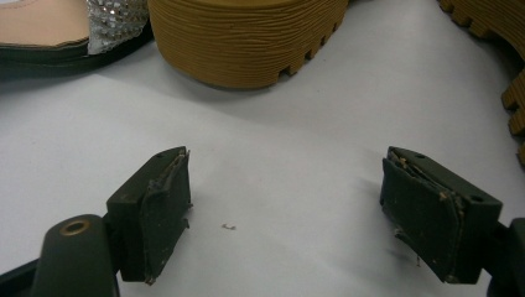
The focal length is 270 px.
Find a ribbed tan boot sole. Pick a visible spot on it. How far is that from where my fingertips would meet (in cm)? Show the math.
Where the fingertips would meet: pixel (283, 163), depth ≈ 11.2 cm
Ribbed tan boot sole: pixel (232, 41), depth ≈ 11.5 cm
Ahead = object depth - fingertip depth = 11.5 - 11.2 = 0.3 cm
Right of the fingertips ≈ -2.2 cm
Down from the fingertips ≈ -5.2 cm
Distance = √(ahead² + right² + down²) = √(0.3² + (-2.2)² + (-5.2)²) = 5.7 cm
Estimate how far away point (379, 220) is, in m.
0.10
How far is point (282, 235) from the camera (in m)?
0.10
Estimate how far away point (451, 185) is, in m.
0.07
